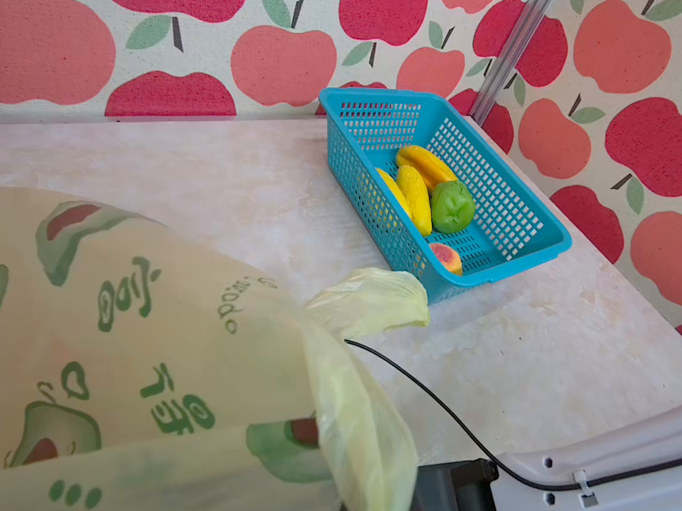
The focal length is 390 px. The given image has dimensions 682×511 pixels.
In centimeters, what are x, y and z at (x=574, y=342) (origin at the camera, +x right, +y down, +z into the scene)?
(34.0, 11.7, 54.5)

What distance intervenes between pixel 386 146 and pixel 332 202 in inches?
6.97

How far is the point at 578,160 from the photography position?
77.6 centimetres

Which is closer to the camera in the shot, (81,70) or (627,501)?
(627,501)

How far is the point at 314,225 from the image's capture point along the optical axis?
54.2 cm

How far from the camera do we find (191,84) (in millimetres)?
608

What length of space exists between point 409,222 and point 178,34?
0.406 meters

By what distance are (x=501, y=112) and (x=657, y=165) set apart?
363mm

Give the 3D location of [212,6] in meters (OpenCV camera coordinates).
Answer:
(-0.173, -0.322, 0.545)

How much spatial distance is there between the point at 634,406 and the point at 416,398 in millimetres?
325

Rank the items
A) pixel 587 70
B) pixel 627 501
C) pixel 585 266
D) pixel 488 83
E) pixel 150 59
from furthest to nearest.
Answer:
pixel 488 83
pixel 587 70
pixel 585 266
pixel 150 59
pixel 627 501

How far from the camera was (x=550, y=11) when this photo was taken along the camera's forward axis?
2.513ft

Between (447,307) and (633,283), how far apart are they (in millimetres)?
489

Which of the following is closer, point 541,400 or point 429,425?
point 429,425

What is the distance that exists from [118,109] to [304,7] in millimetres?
306

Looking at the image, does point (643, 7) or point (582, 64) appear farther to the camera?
point (582, 64)

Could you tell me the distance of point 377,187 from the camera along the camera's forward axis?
0.471m

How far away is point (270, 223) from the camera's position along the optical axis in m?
0.522

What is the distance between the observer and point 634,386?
1.718ft

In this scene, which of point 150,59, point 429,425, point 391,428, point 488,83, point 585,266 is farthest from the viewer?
point 488,83

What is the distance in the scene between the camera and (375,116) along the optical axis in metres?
0.632

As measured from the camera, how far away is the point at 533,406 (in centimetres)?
45.9

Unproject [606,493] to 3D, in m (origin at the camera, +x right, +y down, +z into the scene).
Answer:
(0.150, 0.125, 0.213)
